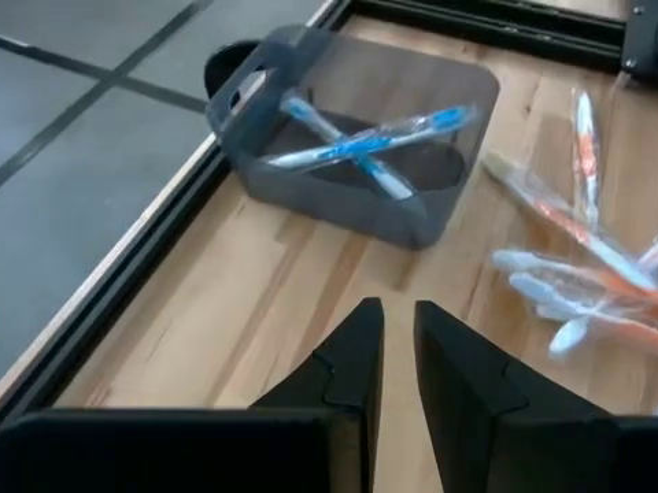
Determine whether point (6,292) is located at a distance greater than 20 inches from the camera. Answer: Yes
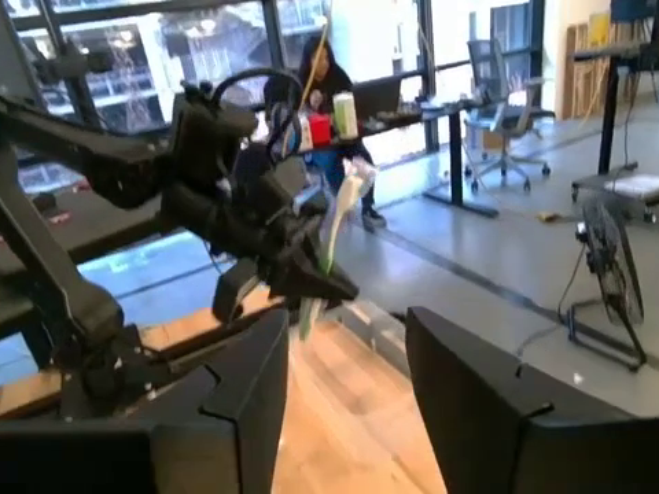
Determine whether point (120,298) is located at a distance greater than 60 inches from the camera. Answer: Yes
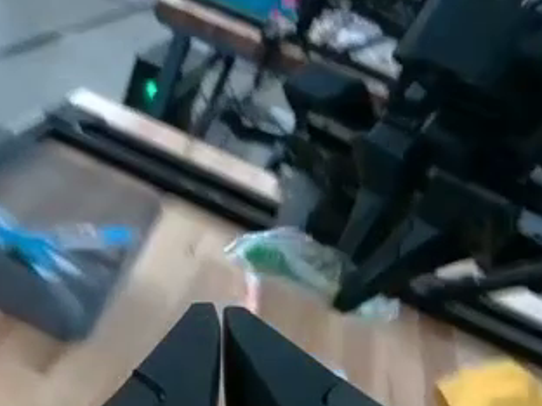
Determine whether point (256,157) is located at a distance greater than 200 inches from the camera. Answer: No
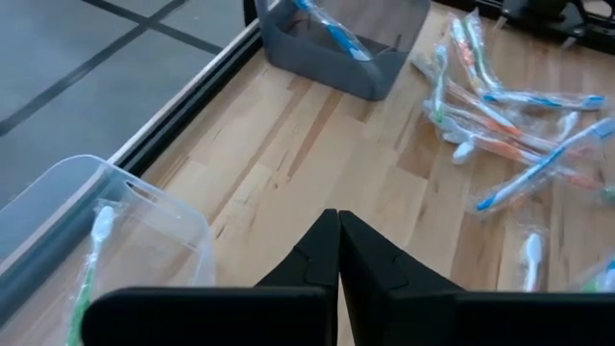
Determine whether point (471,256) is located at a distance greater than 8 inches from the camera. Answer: Yes
